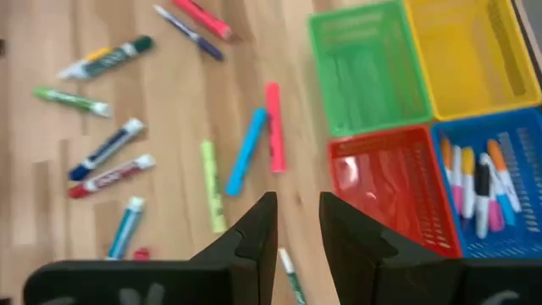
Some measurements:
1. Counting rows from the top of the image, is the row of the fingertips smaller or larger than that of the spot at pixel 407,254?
smaller
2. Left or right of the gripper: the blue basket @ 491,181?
right
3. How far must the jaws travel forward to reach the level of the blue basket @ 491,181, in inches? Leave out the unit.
7.7
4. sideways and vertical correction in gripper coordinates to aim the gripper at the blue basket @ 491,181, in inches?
right: 9.8, down: 3.5
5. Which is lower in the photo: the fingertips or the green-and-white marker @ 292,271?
the green-and-white marker @ 292,271
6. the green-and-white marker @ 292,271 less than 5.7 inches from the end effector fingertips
nope
